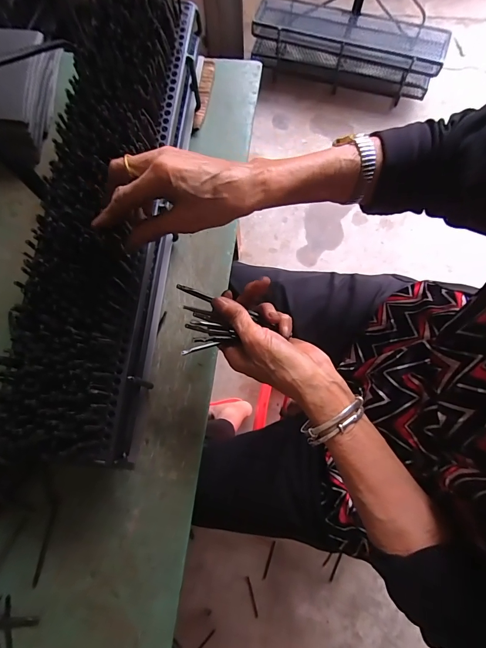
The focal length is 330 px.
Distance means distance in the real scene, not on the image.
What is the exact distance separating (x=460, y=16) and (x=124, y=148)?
5.671 feet

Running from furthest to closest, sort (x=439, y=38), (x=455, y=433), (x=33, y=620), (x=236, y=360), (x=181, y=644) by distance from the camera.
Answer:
(x=439, y=38) > (x=181, y=644) > (x=33, y=620) > (x=236, y=360) > (x=455, y=433)

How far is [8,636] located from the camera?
363 millimetres

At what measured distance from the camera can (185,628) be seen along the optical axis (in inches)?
33.15

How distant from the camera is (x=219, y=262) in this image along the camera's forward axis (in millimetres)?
484

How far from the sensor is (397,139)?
1.155ft

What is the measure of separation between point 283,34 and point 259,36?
4.95 inches

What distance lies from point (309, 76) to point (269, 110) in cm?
19.6

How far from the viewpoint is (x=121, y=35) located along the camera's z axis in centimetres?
42.7

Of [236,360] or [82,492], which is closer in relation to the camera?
[236,360]

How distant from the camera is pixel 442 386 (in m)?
0.295

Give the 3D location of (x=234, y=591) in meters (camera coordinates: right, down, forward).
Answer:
(-0.024, 0.754, 0.884)

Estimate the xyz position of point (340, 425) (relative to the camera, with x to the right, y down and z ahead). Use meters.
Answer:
(0.084, 0.088, 0.284)

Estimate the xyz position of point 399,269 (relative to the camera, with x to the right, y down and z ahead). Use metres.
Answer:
(0.517, -0.175, 1.141)

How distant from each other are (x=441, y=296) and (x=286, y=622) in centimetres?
98.1

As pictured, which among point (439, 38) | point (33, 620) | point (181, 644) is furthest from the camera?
point (439, 38)

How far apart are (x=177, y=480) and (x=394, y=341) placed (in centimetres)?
31.7

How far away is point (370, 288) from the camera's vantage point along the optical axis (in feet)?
1.671

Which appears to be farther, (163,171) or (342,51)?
(342,51)

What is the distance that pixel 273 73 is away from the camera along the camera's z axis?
1.317 metres

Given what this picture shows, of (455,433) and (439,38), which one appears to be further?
(439,38)

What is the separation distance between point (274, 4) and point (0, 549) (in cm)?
169.9

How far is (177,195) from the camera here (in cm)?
28.6
